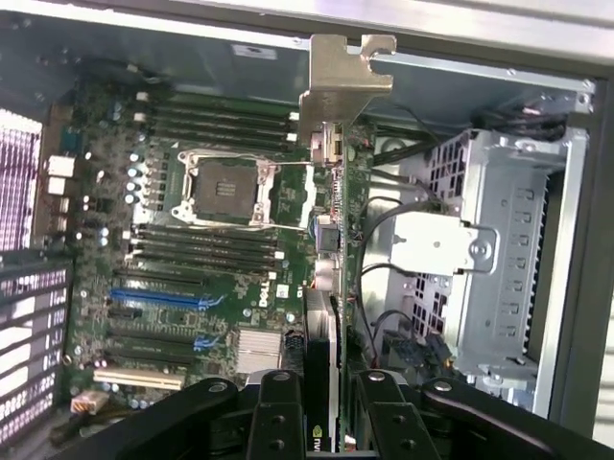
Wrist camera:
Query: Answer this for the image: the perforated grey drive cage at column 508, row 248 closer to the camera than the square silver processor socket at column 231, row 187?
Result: Yes
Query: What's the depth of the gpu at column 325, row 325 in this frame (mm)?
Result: 136mm
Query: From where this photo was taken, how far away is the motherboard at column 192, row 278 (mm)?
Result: 378mm
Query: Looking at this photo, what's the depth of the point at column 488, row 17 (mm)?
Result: 399mm
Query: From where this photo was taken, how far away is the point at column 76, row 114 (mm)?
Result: 355mm
